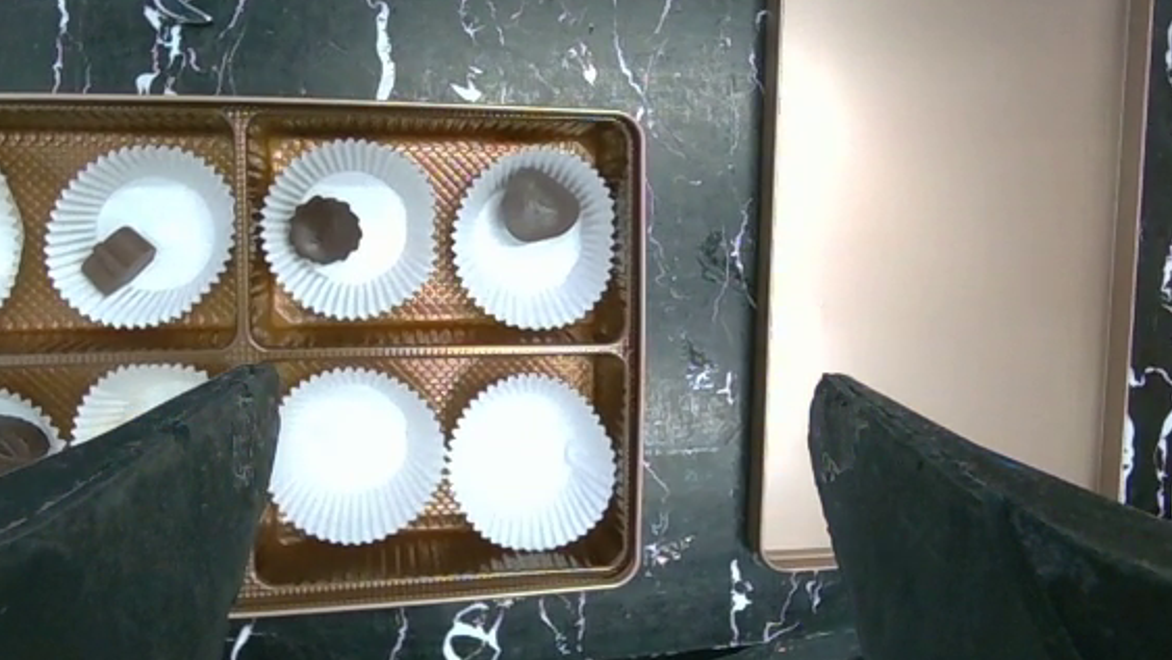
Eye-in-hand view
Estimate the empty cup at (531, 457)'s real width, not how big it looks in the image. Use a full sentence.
The physical width of the empty cup at (531, 457) comes out to 7.0 cm.

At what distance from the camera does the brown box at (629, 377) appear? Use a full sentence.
The scene depth at the brown box at (629, 377) is 37.8 cm.

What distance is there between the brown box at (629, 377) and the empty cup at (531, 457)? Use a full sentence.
A straight line from the brown box at (629, 377) to the empty cup at (531, 457) would be 5.6 cm long.

